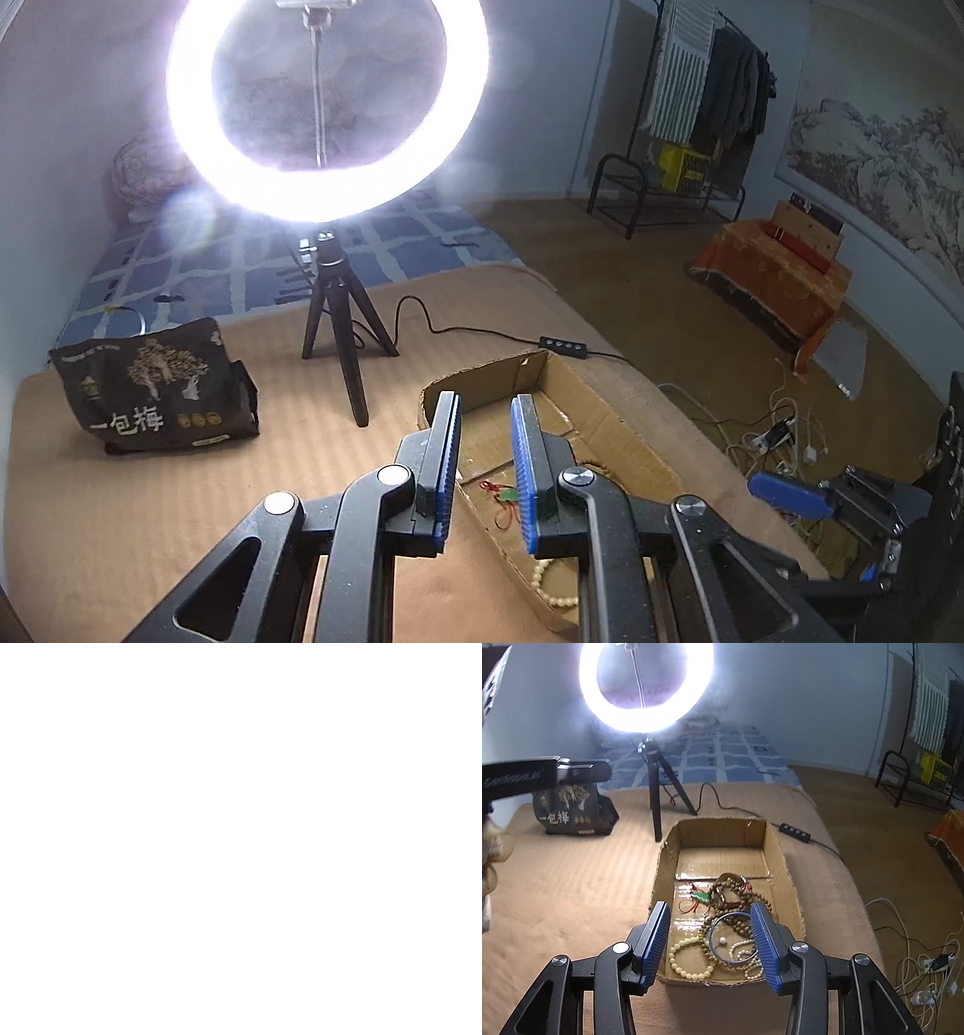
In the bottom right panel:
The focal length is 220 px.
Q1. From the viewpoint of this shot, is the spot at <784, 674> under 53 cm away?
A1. no

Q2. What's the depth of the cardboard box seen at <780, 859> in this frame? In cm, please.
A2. About 30.9 cm from the camera.

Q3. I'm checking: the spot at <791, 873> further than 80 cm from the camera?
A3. no

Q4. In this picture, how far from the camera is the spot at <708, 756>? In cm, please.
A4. About 84.4 cm from the camera.

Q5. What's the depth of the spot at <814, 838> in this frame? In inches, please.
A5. Roughly 17.4 in from the viewpoint.

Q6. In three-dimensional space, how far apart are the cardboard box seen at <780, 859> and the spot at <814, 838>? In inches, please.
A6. About 7.0 in, straight-line.

